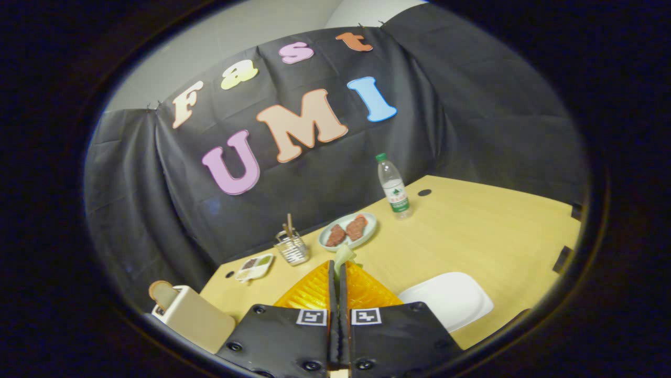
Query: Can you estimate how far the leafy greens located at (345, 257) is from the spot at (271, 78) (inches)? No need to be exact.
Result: 40 inches
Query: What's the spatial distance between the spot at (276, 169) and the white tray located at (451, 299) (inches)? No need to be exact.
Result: 32 inches
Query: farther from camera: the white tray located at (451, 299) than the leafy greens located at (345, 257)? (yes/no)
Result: yes
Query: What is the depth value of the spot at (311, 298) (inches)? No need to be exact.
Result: 3 inches
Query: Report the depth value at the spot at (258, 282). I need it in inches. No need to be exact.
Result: 18 inches
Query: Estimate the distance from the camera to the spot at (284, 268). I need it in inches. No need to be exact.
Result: 20 inches
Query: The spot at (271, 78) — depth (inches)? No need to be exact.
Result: 26 inches
